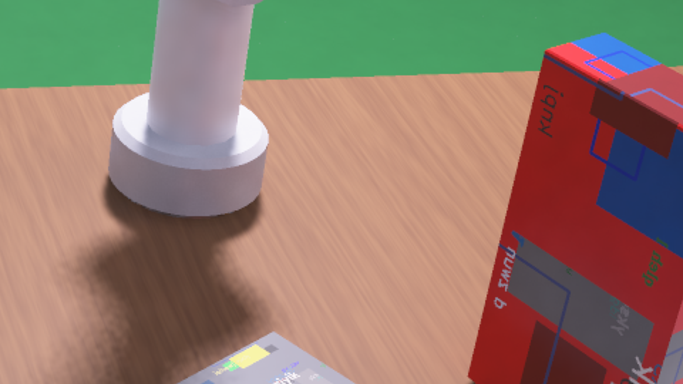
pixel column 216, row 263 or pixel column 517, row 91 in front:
Pixel column 216, row 263
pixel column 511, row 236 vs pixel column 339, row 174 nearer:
Pixel column 511, row 236
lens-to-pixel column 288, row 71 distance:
263.3cm
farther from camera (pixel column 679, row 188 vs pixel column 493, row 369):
Pixel column 493, row 369
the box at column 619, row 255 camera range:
69.4cm
